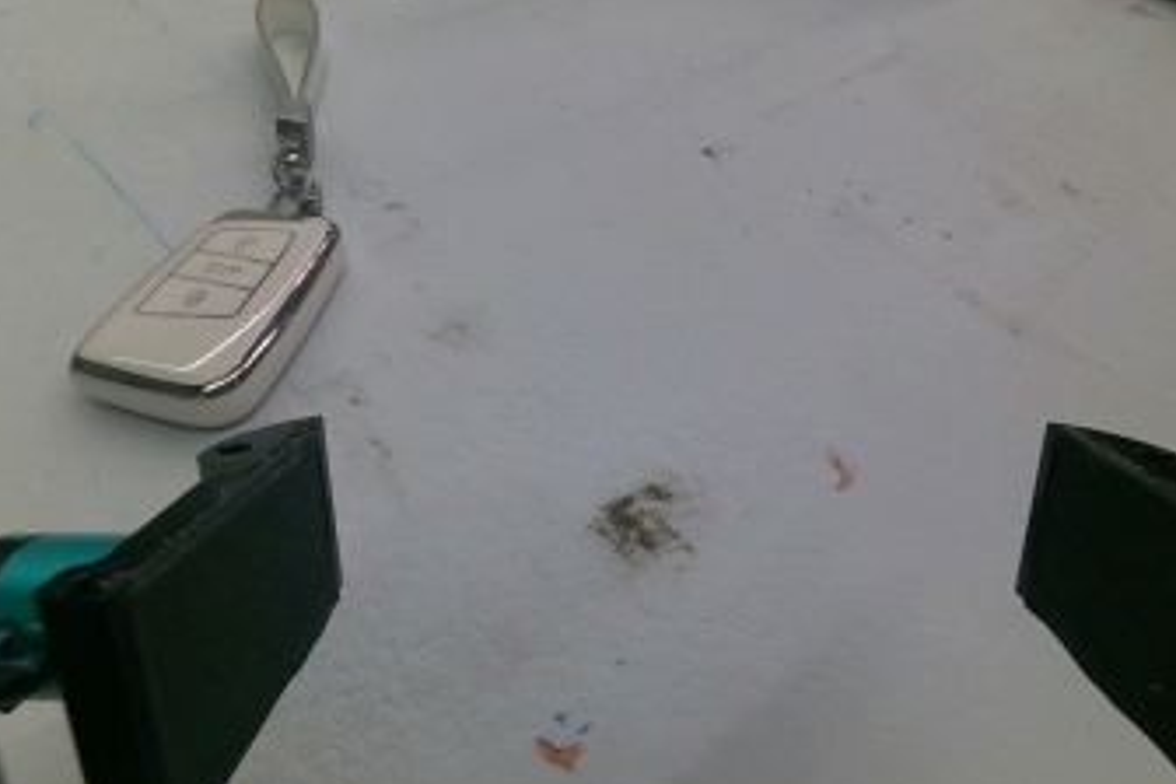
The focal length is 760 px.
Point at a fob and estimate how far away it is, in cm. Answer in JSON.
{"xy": [183, 358], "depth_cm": 16.8}
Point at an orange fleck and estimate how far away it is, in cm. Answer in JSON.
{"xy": [561, 757], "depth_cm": 14.4}
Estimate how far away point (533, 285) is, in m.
0.22
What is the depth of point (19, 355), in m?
0.18
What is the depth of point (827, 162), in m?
0.28
